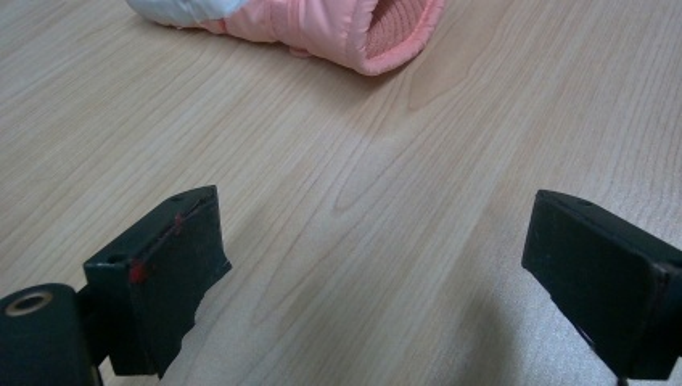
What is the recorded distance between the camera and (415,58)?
17.2cm

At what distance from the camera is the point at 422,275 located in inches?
4.63

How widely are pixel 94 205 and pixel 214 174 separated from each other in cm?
5.6

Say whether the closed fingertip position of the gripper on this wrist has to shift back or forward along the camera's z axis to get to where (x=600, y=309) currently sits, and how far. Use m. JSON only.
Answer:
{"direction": "back", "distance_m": 0.045}

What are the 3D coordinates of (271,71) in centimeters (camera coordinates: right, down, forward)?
(-3.6, -6.4, 18.3)

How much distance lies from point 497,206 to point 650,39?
115 mm

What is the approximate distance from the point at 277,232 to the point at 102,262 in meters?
0.075

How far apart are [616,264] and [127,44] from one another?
263 millimetres

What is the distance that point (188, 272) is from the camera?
80mm

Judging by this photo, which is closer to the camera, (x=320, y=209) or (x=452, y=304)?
(x=452, y=304)

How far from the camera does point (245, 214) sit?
140mm

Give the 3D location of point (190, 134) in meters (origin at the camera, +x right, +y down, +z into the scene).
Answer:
(-0.072, -0.028, 0.168)

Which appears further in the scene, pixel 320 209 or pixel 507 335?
pixel 320 209

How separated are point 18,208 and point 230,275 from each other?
115 millimetres

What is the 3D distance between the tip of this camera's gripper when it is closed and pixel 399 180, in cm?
3.0

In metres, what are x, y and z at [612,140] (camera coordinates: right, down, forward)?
(0.105, -0.020, 0.133)

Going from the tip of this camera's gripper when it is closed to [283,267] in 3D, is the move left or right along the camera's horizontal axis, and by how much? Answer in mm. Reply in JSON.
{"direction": "left", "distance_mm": 31}

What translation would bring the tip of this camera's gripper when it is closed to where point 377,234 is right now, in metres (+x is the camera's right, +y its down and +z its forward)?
(0.003, 0.008, 0.015)

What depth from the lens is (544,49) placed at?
163mm

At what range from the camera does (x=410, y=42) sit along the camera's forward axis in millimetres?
167

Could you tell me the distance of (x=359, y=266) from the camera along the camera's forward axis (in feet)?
0.401

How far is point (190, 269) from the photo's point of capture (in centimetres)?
8.1

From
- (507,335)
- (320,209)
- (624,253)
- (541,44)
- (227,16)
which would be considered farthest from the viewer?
(227,16)

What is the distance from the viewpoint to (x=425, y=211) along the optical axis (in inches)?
5.09

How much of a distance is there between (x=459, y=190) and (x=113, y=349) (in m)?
0.115

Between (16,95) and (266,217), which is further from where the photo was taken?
(16,95)

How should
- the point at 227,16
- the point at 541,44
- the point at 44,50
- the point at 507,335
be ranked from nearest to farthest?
the point at 507,335 < the point at 541,44 < the point at 227,16 < the point at 44,50
